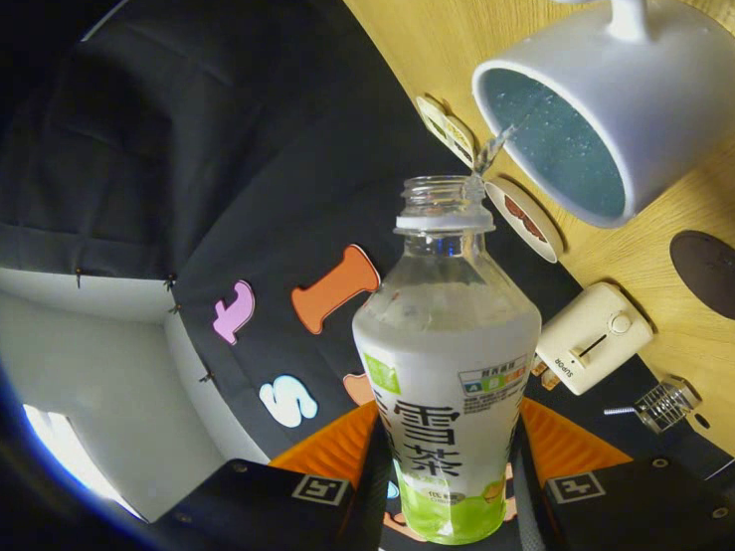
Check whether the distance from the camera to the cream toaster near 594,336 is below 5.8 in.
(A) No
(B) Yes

(A)

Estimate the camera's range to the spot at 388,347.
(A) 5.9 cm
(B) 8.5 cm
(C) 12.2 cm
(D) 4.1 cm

(B)

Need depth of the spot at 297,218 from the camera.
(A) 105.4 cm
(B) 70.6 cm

(A)

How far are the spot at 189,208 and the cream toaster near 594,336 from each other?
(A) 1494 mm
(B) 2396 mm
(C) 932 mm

(A)

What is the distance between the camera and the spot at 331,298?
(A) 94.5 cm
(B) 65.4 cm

(A)

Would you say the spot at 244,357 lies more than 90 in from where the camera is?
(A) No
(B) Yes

(A)

